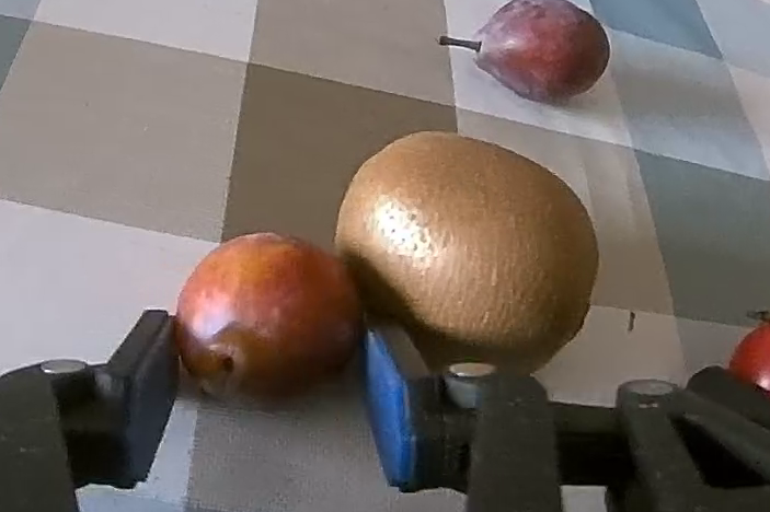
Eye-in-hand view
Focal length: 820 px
If image x increased to the left instead, would the x of the brown kiwi @ (467, 252) minus the x of the small red-brown plum @ (269, 328) be negative or positive? Answer in JSON. Answer: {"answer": "negative"}
After mirroring the image top-to-bottom, is the small red-brown plum @ (269, 328) on the right or left side? Answer in JSON. Answer: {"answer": "left"}
